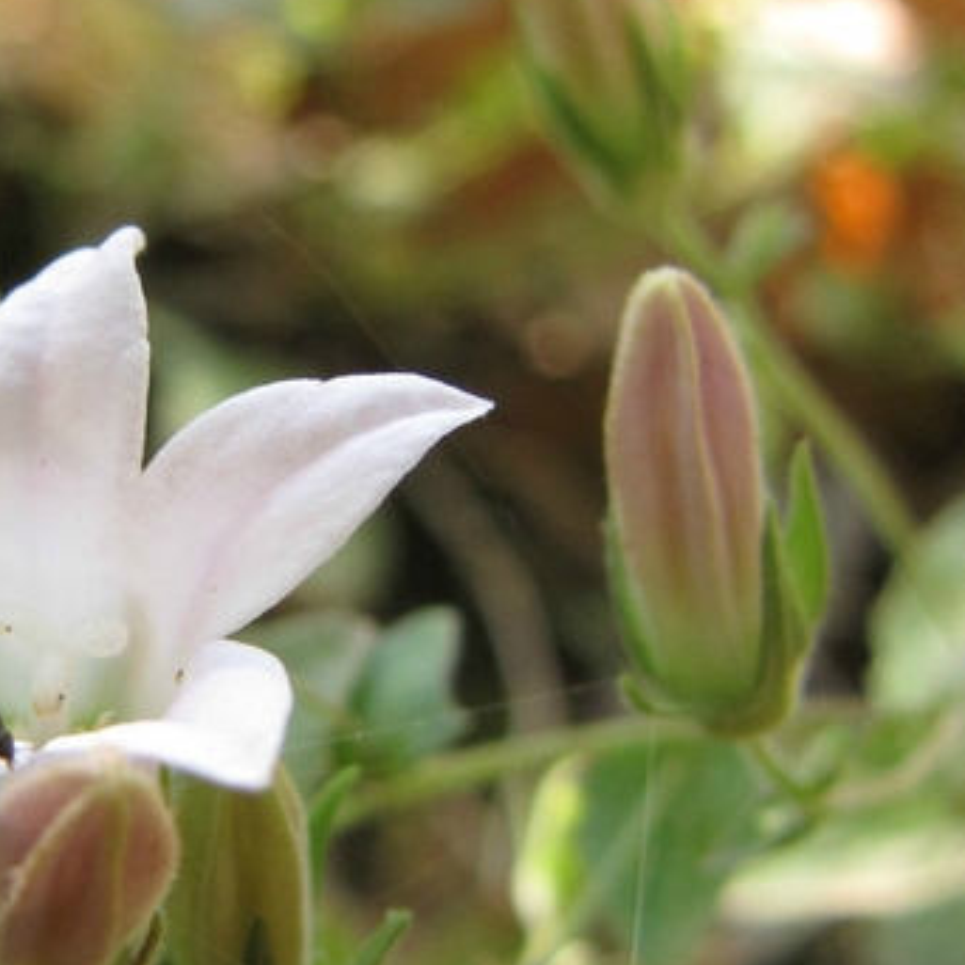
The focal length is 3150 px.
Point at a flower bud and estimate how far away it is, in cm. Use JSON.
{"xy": [701, 517], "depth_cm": 9.5}
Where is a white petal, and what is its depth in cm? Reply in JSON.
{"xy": [46, 441], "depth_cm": 8.8}
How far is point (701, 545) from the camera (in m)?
0.096
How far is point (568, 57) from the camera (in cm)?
12.2
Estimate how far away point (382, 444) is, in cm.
8.0
